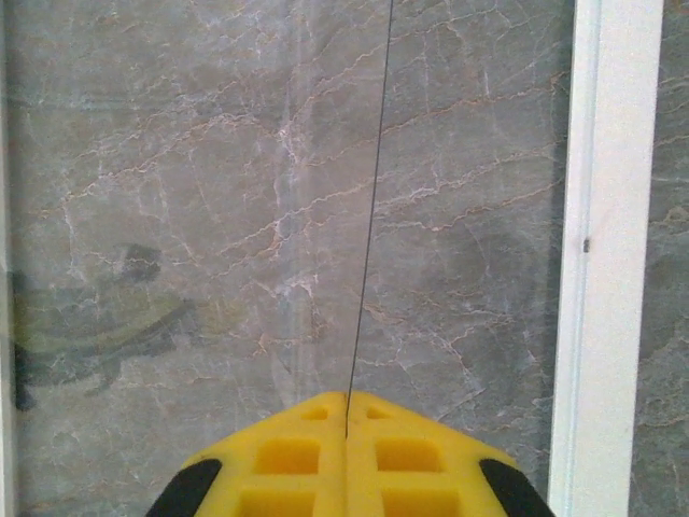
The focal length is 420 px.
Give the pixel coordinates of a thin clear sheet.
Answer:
[371,215]

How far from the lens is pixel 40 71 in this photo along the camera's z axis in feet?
0.804

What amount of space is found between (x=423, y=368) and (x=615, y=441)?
0.255 feet

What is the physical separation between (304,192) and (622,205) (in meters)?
0.134

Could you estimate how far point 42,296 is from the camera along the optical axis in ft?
0.836

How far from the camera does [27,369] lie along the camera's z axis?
0.262 m

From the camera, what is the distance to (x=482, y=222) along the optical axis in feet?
0.586

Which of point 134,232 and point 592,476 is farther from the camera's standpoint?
point 134,232

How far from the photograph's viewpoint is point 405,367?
7.55 inches

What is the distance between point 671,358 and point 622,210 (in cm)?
6.0

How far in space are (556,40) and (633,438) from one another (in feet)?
0.531

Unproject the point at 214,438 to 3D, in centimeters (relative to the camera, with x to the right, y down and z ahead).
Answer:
(-7.2, 9.9, 22.4)

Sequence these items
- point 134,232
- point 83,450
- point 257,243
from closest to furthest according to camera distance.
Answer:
point 257,243 → point 134,232 → point 83,450

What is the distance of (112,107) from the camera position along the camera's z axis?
231mm

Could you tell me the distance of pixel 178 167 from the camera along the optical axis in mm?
221

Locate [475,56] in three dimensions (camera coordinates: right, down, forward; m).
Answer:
(0.053, -0.083, 0.175)

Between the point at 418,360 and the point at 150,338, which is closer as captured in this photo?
the point at 418,360

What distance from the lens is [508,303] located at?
17.7cm
